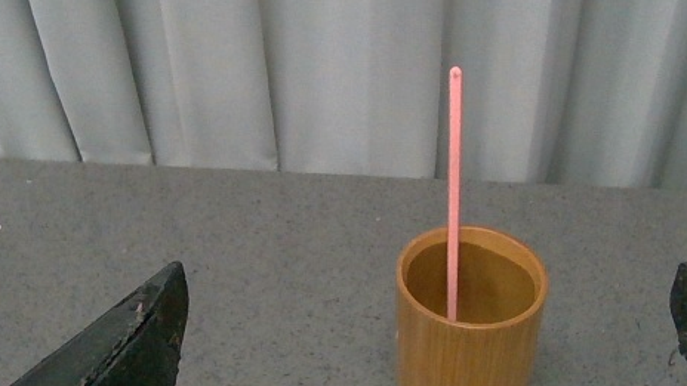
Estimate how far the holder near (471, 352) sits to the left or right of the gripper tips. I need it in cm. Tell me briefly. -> It's 4.4 centimeters right.
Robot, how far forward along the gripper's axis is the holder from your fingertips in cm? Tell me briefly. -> Roughly 13.3 centimeters.
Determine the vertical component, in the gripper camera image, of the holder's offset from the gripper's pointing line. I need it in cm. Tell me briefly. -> Target offset 17.3 centimeters down.
